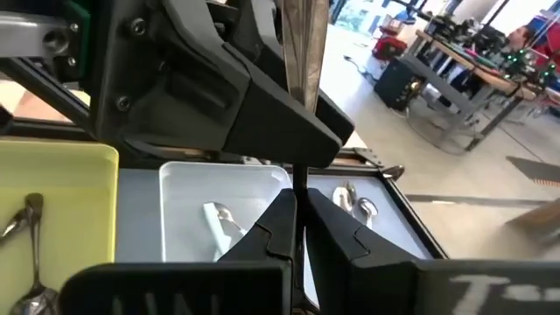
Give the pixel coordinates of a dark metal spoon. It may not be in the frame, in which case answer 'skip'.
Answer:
[304, 52]
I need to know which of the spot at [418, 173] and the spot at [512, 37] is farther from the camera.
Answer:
spot at [512, 37]
